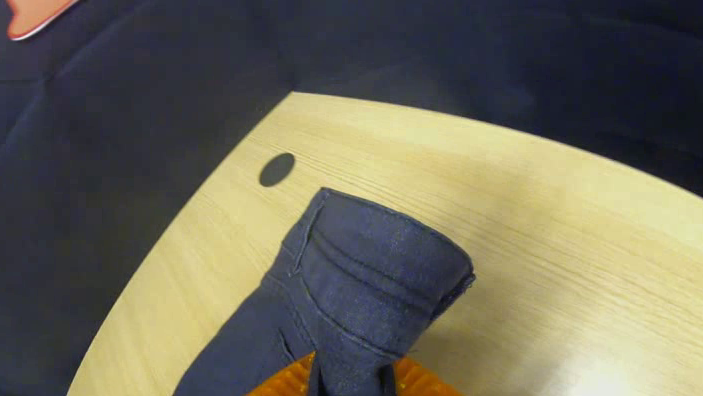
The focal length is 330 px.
- Distance from camera: which is greater, pixel (426, 57) or the wooden table near (602, 276)?
- Pixel (426, 57)
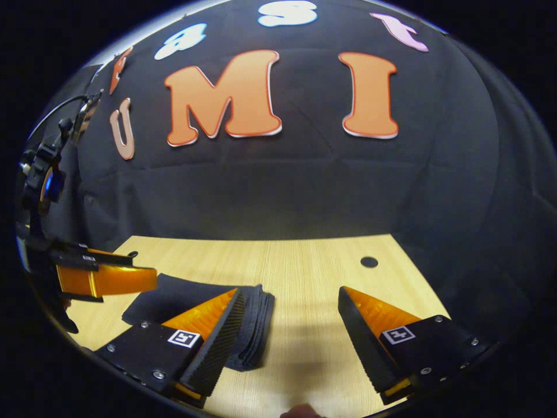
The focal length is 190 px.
- Distance from camera: which is greater, pixel (273, 353) or pixel (337, 77)?
- Pixel (337, 77)
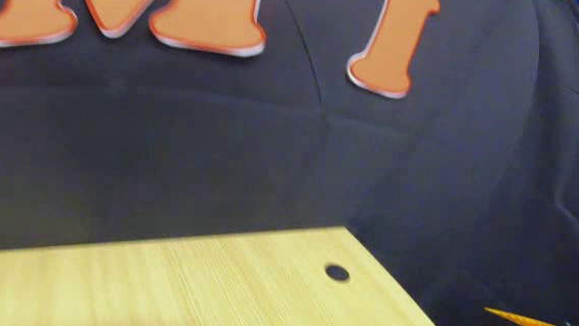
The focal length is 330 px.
- Distance from camera: which is greater, pixel (254, 203) or pixel (427, 246)?
- Pixel (427, 246)
